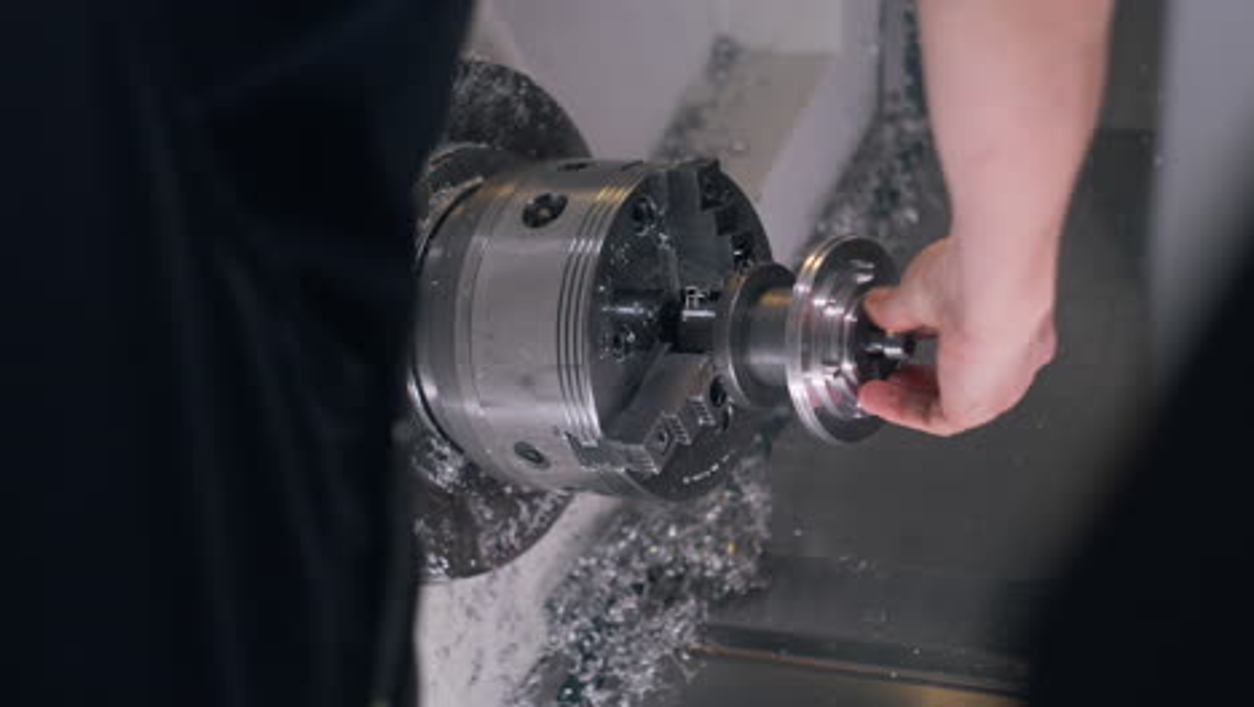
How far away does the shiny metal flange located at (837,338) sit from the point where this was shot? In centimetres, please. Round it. 99 centimetres.
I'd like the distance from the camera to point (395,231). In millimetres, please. 721 millimetres.
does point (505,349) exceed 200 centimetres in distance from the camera Nope.
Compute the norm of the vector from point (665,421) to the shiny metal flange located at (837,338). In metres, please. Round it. 0.10 metres.
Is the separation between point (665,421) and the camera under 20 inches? Nope.
